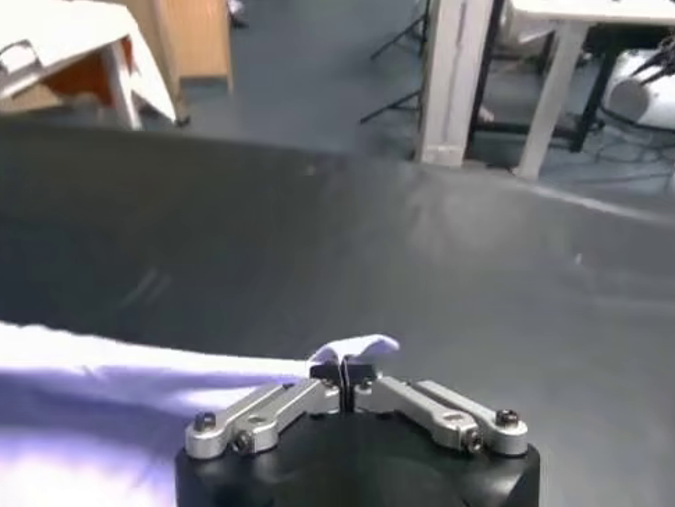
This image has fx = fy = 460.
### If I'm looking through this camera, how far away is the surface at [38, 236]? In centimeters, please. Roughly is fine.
43 centimeters

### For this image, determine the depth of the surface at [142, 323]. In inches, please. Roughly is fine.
14 inches

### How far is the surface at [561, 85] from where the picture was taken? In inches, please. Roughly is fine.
50 inches

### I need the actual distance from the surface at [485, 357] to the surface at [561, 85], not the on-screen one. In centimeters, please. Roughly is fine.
119 centimeters

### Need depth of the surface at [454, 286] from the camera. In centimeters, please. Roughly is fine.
39 centimeters

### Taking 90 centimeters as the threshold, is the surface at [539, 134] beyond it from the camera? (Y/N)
Y

